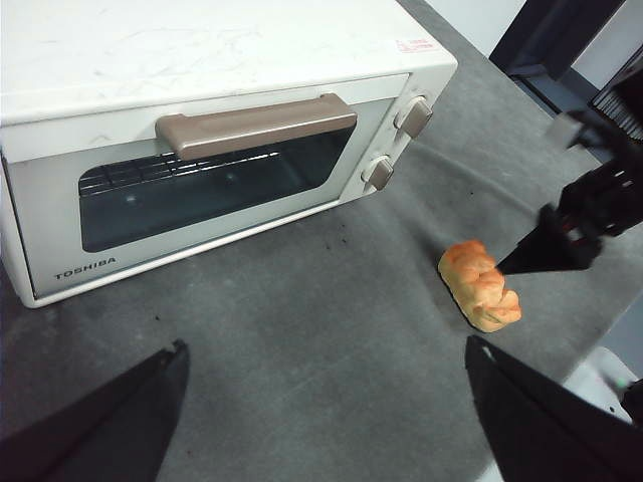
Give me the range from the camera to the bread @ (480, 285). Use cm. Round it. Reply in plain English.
The estimated depth of the bread @ (480, 285) from the camera is 49 centimetres.

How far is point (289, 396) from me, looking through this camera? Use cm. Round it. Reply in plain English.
The camera sees point (289, 396) at a depth of 38 centimetres.

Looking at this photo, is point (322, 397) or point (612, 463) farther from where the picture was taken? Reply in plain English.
Between point (322, 397) and point (612, 463), the one lying at greater depth is point (322, 397).

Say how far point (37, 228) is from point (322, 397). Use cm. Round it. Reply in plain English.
In the real scene, point (37, 228) and point (322, 397) are separated by 25 centimetres, point to point.

